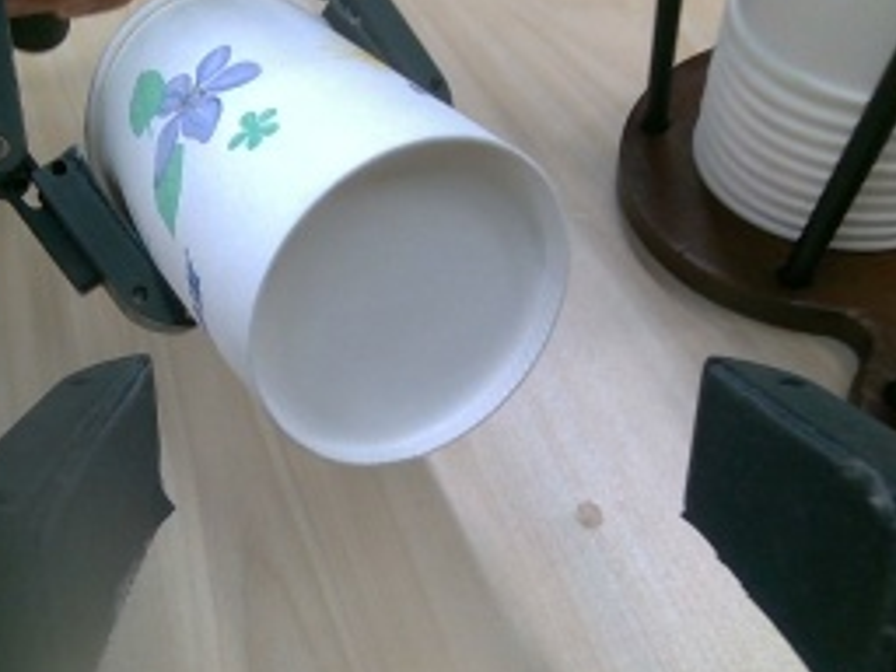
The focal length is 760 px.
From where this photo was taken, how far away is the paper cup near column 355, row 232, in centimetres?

The estimated depth of the paper cup near column 355, row 232 from the camera is 10.1 cm.

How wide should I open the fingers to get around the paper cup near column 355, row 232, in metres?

Width-wise, the paper cup near column 355, row 232 comes in at 0.047 m.

